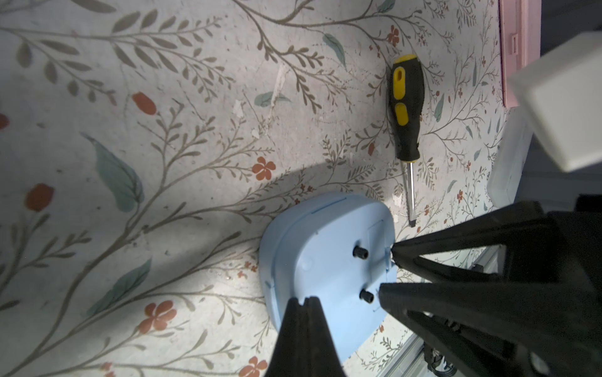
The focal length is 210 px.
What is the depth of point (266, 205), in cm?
12.8
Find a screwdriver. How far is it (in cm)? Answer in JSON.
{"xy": [406, 80], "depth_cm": 16.5}
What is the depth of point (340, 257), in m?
0.110
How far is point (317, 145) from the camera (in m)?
0.145
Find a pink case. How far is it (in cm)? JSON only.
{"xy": [519, 12], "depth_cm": 29.6}
